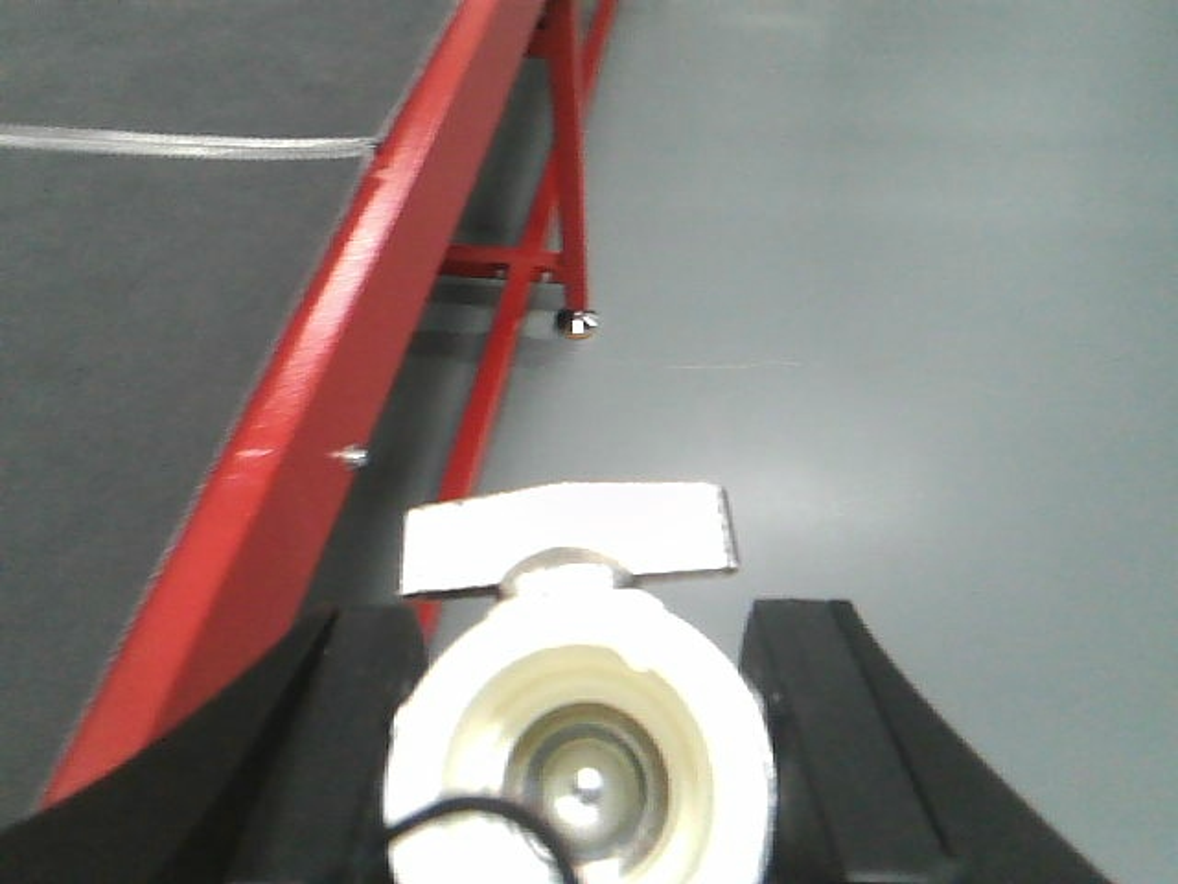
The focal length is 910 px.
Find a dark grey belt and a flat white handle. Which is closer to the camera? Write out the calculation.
Dark grey belt: at (166, 279), depth ≈ 55.3 cm
Flat white handle: at (569, 535), depth ≈ 20.4 cm
Comparison: 20.4 < 55.3
Closer: flat white handle
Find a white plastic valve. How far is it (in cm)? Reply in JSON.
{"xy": [573, 684], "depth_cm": 12.2}
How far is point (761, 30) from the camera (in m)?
2.351
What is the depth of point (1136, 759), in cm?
115.0
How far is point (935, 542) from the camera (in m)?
1.309
